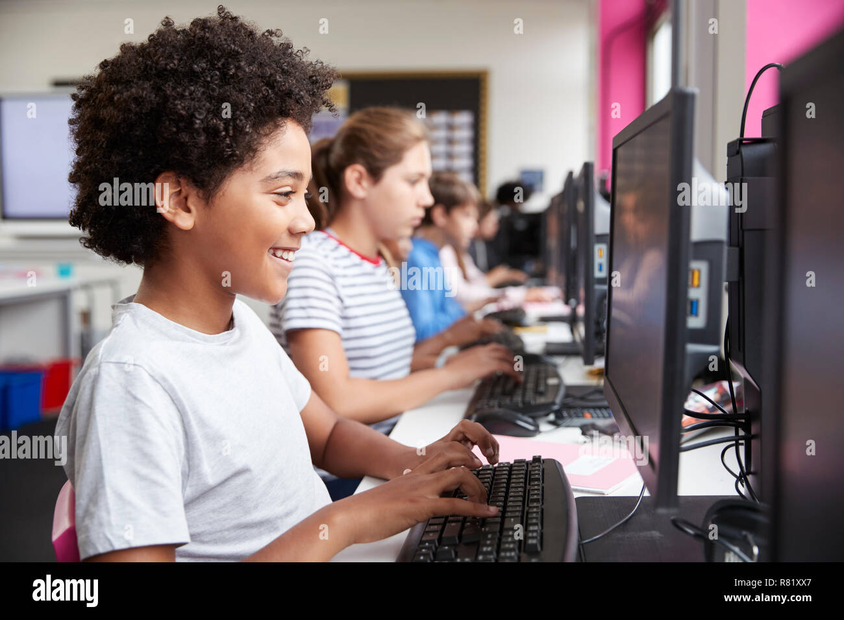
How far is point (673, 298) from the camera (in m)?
0.685
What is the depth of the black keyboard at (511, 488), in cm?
73.0
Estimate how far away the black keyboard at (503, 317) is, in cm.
289.3
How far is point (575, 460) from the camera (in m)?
1.034
